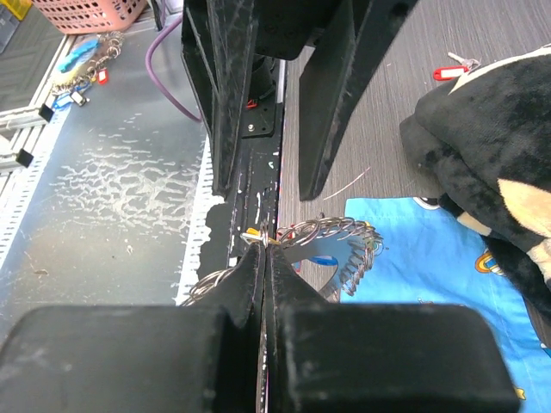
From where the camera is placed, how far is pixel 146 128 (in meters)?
0.615

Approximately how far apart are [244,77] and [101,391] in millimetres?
115

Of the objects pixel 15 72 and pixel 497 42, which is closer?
pixel 497 42

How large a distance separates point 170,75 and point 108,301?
44.6 cm

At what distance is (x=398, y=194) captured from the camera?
1.441ft

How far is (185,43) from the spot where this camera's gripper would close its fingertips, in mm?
105

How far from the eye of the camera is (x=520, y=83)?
28.8cm

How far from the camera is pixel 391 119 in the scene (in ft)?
1.626

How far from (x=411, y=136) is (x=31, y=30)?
3.403 metres

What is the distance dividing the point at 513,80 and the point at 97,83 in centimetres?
74.1

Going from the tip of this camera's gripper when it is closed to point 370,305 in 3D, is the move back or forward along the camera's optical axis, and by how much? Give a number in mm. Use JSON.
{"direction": "back", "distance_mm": 114}

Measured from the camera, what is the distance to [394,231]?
16.27 inches

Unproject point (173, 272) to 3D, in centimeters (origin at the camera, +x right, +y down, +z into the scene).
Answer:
(-13.5, 8.6, 46.8)

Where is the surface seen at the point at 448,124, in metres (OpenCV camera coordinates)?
(0.183, -0.089, 0.347)

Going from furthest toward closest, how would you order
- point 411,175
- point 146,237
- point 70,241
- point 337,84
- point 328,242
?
point 70,241 → point 146,237 → point 411,175 → point 328,242 → point 337,84

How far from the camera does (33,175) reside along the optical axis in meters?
0.637

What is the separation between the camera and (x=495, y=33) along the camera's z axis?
0.519 meters

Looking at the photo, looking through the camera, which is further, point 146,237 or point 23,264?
point 23,264

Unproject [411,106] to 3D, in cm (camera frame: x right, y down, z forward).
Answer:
(20.8, -15.4, 49.6)

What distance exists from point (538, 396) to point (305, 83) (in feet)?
1.081

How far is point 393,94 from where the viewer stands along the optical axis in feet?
1.690

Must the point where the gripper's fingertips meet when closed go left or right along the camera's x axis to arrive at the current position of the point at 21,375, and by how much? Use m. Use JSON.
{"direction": "left", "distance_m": 0.021}

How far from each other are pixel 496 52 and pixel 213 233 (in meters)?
0.499

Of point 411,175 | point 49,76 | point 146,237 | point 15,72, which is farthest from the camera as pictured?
point 15,72

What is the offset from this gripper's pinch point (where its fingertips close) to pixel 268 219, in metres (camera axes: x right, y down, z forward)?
(-0.002, -0.005, 0.321)

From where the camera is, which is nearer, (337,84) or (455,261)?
(337,84)

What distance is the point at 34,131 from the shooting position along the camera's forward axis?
703 millimetres
